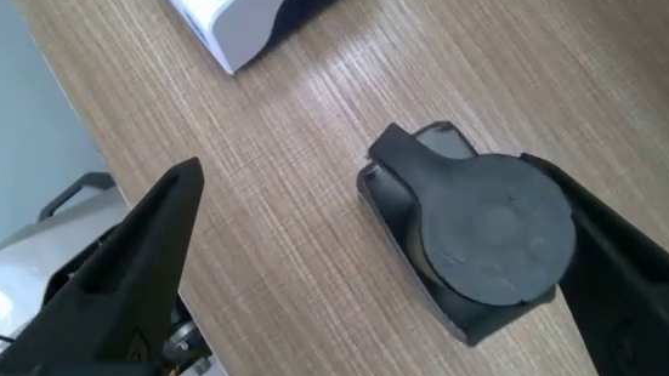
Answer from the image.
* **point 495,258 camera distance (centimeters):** 7.2
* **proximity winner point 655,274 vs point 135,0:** point 655,274
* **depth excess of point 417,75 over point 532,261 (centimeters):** 14.8
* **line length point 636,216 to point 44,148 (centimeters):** 125.3
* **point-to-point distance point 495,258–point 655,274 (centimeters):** 3.4
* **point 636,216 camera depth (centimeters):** 20.5
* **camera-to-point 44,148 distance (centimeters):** 103.5
